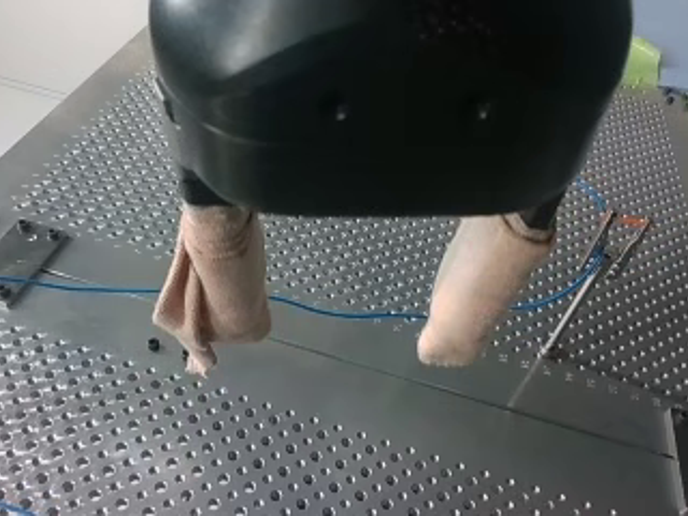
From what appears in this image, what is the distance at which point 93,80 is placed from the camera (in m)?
0.824

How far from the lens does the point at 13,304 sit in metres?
0.553

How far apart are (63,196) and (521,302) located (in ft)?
1.562

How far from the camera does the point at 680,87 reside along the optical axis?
42.38 inches

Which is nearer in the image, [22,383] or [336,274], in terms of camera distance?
[22,383]

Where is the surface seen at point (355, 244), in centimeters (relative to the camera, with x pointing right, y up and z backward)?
(1.2, 1.5, -68.3)

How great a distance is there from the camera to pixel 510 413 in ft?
1.833

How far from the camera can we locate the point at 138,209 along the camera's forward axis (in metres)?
0.666

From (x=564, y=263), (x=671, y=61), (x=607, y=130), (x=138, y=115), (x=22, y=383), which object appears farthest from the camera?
(x=671, y=61)

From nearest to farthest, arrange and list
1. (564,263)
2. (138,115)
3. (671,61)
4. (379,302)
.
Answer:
(379,302)
(564,263)
(138,115)
(671,61)

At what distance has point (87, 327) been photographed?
1.796 feet

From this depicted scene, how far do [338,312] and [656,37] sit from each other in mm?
888

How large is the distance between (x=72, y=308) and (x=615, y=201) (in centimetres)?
63.5

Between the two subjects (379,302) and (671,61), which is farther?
(671,61)

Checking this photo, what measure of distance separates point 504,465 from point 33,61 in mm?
1810

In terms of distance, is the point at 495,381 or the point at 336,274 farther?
the point at 336,274

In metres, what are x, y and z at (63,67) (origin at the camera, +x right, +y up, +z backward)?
(-0.789, 0.535, -1.830)

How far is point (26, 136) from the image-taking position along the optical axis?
0.721m

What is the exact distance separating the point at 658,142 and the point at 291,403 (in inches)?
27.24

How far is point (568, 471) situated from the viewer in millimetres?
527

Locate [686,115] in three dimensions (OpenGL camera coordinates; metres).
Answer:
(0.515, 0.215, -1.016)

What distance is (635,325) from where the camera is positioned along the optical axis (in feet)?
2.179

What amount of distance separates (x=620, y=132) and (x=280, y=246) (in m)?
0.559
